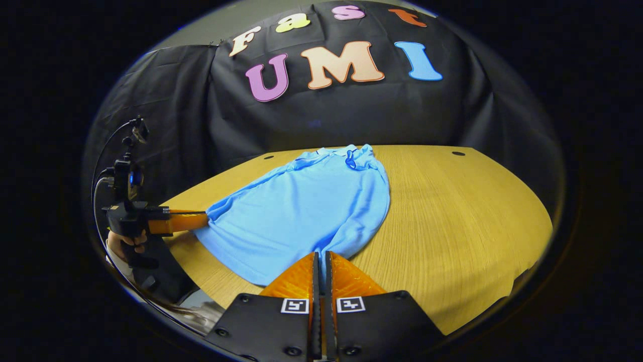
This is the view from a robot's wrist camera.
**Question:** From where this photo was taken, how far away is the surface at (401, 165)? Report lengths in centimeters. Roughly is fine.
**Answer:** 41 centimeters.

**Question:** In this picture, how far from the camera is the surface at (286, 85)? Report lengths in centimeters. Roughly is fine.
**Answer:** Around 65 centimeters.

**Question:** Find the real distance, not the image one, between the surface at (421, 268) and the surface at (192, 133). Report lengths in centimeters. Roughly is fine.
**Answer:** It comes to 120 centimeters.

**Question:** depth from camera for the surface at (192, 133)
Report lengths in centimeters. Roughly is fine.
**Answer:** 72 centimeters, roughly.

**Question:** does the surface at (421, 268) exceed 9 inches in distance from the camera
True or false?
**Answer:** False.

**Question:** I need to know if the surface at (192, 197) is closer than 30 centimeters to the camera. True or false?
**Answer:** False.

